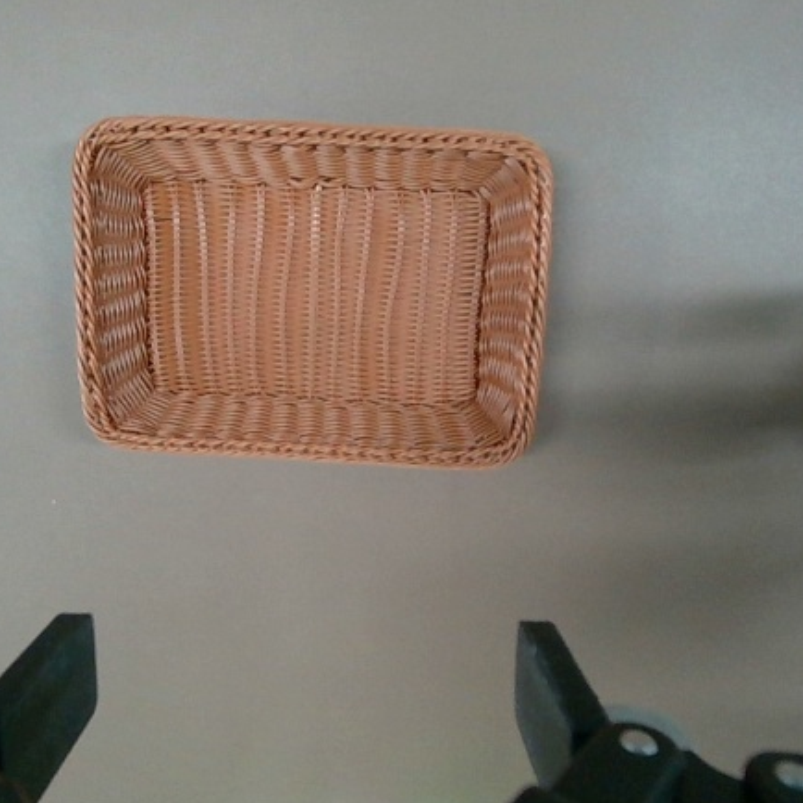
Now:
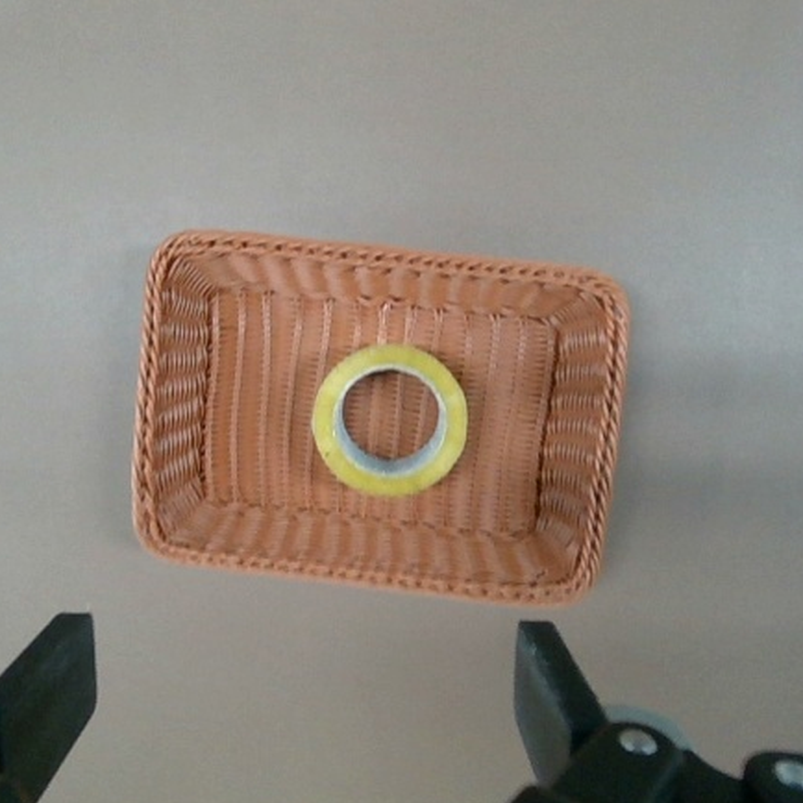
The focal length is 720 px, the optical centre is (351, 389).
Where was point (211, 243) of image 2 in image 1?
[134, 129]
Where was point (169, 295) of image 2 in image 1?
[98, 186]
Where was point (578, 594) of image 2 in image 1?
[514, 454]
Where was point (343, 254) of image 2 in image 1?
[266, 132]
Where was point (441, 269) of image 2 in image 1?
[364, 142]
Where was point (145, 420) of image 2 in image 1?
[85, 314]
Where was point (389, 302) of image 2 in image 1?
[320, 183]
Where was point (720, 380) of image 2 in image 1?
[650, 243]
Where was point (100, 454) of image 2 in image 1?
[49, 353]
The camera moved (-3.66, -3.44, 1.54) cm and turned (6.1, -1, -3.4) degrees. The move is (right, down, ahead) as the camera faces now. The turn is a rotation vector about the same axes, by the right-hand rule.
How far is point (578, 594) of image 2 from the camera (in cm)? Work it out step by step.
In image 1: (514, 454)
Lens distortion: small
Without the rotation = (514, 454) rotated by (-6.1, 1, 3.4) degrees = (523, 543)
Disparity in x = 523 − 578 = -55 px
Pixels from centre = 523 − 351 = 172 px
Depth = (focal length × move right − pixels from centre × move ahead) ÷ disparity = (720 × (-3.66) − 172 × 1.54) ÷ (-55) = (-2635.2 − 264.88) ÷ (-55) = -2900.08 ÷ (-55) = 52.7 cm
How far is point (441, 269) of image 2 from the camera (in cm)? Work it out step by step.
In image 1: (364, 142)
Lens distortion: small
Without the rotation = (364, 142) rotated by (-6.1, 1, 3.4) degrees = (388, 226)
Disparity in x = 388 − 441 = -53 px
Pixels from centre = 388 − 351 = 37 px
Depth = (focal length × move right − pixels from centre × move ahead) ÷ disparity = (720 × (-3.66) − 37 × 1.54) ÷ (-53) = (-2635.2 − 56.98) ÷ (-53) = -2692.18 ÷ (-53) = 50.8 cm
